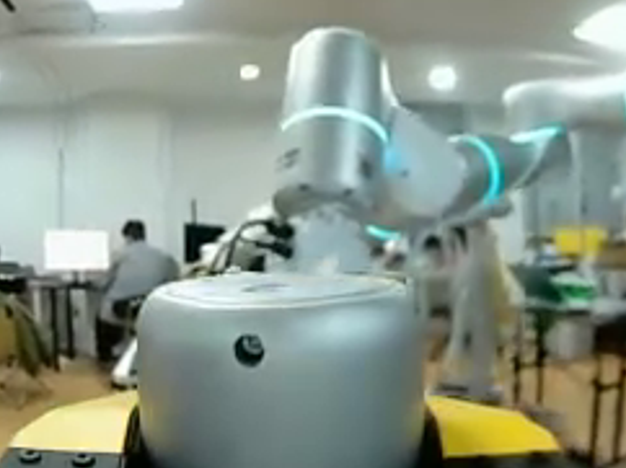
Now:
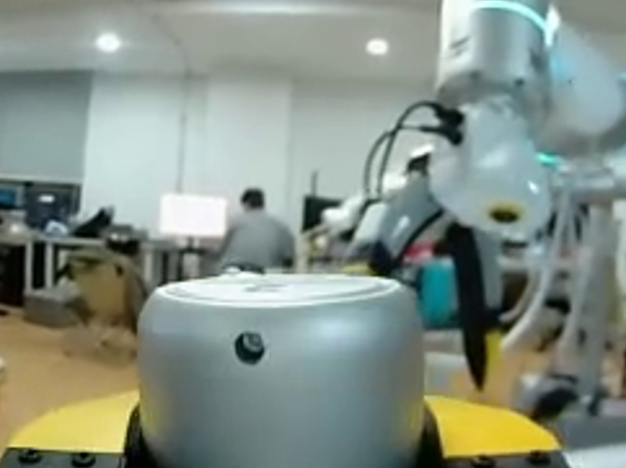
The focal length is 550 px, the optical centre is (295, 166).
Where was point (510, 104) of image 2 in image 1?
[341, 210]
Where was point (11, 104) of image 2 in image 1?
out of view
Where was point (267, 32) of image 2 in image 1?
[141, 62]
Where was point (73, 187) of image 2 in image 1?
out of view
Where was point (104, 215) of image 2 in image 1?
out of view
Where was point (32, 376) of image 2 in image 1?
out of view
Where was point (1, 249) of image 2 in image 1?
out of view
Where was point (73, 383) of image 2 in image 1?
out of view
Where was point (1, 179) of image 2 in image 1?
out of view
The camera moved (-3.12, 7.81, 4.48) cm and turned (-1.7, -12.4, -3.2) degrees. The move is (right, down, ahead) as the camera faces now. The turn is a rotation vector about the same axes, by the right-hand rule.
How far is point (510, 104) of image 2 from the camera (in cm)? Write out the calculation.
Same point in image 1: (341, 210)
Lens distortion: too large to triangulate
Depth by eye ≈ 39.9 cm
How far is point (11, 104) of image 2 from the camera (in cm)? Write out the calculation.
Same point in image 1: out of view, so can't triangulate
Depth by eye ≈ 501.9 cm
